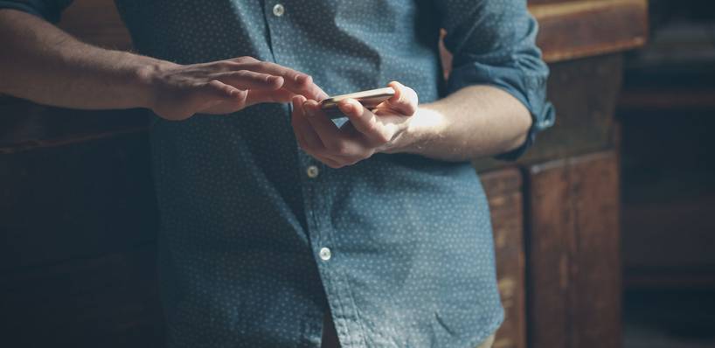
**Question:** Estimate how far from the lens the smartphone at x=358, y=96 is. Use m. Roughly is fine. Return JSON.
**Answer:** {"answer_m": 1.4}

**Question:** Depth reading at the surface at x=236, y=208 (m)? Roughly is fine. Return JSON.
**Answer:** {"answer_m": 1.6}

**Question:** From the camera, how far is the surface at x=464, y=6 (m)? Roughly is fine. Return JSON.
**Answer:** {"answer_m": 1.7}

**Question:** How far back from the lens is the surface at x=59, y=54 (m)? Roughly is fine. Return JSON.
**Answer:** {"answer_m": 1.5}

**Question:** The surface at x=507, y=53 — depth (m)? Roughly is fine. Return JSON.
**Answer:** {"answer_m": 1.7}

**Question:** Estimate the distance that separates the surface at x=464, y=6 and the smartphone at x=358, y=96. Use m. Roughly is fine. Return JSON.
**Answer:** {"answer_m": 0.3}

